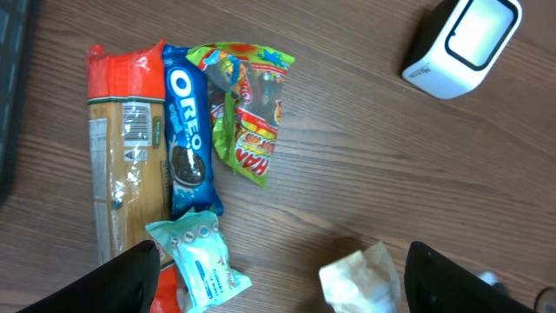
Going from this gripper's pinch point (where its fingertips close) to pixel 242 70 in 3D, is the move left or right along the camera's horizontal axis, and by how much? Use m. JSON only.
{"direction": "left", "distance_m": 0.035}

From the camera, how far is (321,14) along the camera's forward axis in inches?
14.98

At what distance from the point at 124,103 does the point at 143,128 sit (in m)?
0.03

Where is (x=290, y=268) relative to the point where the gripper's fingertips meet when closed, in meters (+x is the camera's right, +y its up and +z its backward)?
(0.016, -0.113, -0.276)

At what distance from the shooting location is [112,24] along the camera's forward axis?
318mm

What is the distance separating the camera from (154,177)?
0.30 meters

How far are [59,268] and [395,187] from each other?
16.95 inches

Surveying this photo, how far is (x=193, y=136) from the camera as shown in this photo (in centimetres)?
30.6

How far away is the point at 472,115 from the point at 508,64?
114 mm

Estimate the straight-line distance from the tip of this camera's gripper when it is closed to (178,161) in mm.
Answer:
236

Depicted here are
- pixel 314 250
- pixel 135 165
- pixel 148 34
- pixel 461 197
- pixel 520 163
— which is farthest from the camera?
pixel 520 163

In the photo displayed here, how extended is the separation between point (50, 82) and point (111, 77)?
0.285 ft

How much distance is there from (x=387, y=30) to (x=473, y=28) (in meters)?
0.10

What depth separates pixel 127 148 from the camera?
27.7 centimetres

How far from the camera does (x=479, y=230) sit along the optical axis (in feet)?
1.47

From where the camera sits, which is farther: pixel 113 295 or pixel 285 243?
pixel 285 243

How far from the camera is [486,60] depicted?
0.36 metres

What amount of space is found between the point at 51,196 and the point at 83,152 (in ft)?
0.19

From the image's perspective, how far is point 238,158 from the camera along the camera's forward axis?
0.31 meters

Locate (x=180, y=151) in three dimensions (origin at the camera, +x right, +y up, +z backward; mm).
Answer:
(-106, 6, -303)

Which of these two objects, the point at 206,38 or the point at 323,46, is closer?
the point at 206,38

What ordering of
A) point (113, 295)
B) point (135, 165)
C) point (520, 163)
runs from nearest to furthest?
point (113, 295) < point (135, 165) < point (520, 163)

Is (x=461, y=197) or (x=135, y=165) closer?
(x=135, y=165)

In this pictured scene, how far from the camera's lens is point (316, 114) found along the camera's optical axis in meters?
0.38

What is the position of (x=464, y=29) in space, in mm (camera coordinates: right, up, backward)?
(232, 159, -350)

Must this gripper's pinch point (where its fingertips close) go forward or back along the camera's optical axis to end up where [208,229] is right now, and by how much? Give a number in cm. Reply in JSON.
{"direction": "forward", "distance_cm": 20.4}

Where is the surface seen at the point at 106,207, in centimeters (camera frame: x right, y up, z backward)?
(-16.9, -4.9, -27.4)
